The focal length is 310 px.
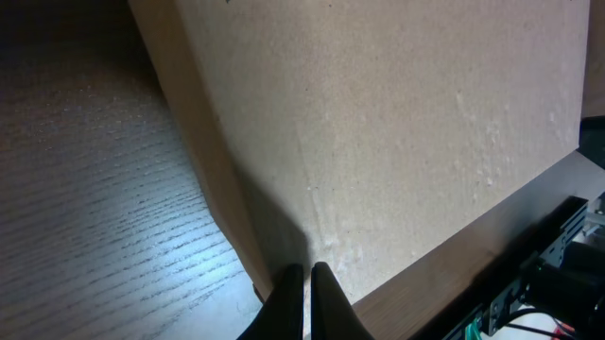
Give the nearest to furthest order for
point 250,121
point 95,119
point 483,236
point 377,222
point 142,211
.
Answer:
1. point 250,121
2. point 377,222
3. point 95,119
4. point 142,211
5. point 483,236

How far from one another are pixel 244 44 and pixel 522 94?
13.0 cm

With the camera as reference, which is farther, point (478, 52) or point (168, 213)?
point (168, 213)

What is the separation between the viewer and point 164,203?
0.170m

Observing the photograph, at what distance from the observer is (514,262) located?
42.4 cm

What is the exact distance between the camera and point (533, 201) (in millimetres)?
439

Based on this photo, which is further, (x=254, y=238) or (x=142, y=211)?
(x=142, y=211)

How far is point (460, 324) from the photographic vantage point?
1.189 ft

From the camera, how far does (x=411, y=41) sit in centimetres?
9.8

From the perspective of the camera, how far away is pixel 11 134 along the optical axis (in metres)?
0.129

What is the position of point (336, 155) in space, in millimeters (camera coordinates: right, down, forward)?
(9, -5, 92)

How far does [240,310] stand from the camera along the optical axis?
215mm

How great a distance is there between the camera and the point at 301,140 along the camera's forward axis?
0.085 meters

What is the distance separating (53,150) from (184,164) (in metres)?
0.058

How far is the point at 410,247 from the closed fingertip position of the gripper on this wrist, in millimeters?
48

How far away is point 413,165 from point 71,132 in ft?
0.494

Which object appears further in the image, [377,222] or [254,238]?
[377,222]

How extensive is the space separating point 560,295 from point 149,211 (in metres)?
0.479

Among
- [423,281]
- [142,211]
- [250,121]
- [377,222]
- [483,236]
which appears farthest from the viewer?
[483,236]

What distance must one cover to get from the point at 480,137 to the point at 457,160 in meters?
0.017

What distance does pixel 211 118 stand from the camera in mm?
79

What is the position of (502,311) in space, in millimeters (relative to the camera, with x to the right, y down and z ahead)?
(258, 184, 397)

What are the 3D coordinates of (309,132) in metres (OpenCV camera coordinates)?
(0.001, -0.011, 0.086)

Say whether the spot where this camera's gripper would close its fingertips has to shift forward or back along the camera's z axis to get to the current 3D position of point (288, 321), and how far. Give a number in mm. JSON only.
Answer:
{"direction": "back", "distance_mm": 34}

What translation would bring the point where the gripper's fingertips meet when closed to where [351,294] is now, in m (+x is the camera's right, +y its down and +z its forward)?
(0.017, 0.010, 0.012)

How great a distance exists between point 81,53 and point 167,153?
58mm

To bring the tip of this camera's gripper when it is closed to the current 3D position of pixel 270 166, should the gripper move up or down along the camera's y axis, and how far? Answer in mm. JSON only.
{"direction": "up", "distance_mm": 35}
